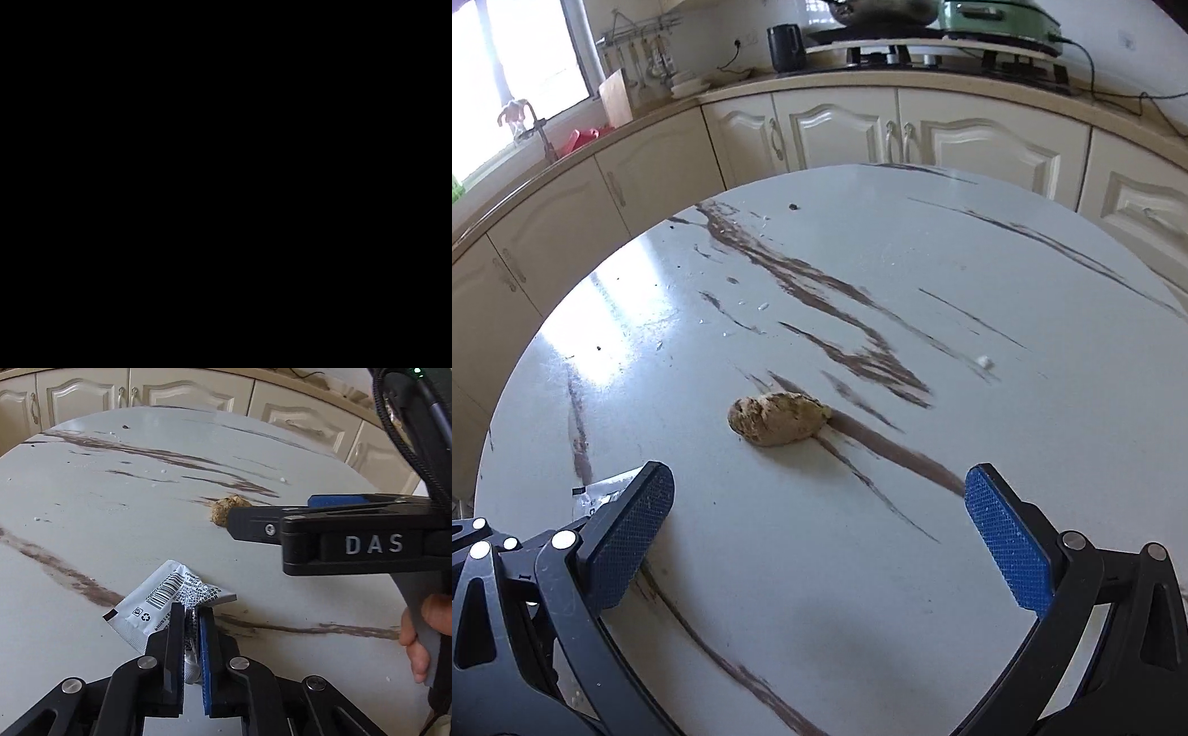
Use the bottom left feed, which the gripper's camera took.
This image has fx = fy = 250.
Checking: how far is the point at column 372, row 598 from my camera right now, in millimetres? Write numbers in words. two hundred forty-eight millimetres
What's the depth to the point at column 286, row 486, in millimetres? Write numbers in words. three hundred fifty-seven millimetres
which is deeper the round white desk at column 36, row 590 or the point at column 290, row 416 the point at column 290, row 416
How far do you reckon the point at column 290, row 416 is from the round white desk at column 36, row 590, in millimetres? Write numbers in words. nine hundred thirty-five millimetres
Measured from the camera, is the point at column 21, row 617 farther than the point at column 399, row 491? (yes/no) no
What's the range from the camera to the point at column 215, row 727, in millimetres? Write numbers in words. one hundred forty-one millimetres
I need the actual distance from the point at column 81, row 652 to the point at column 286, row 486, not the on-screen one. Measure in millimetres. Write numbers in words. three hundred twenty-three millimetres
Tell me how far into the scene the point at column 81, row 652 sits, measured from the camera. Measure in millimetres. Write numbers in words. one hundred fifty-one millimetres
